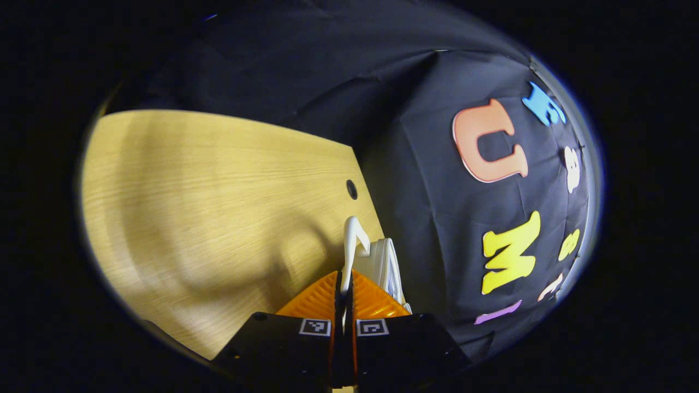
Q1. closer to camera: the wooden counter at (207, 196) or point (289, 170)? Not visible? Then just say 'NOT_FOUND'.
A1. the wooden counter at (207, 196)

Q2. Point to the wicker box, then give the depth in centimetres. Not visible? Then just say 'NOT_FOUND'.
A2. NOT_FOUND

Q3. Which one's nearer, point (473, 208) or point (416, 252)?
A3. point (473, 208)

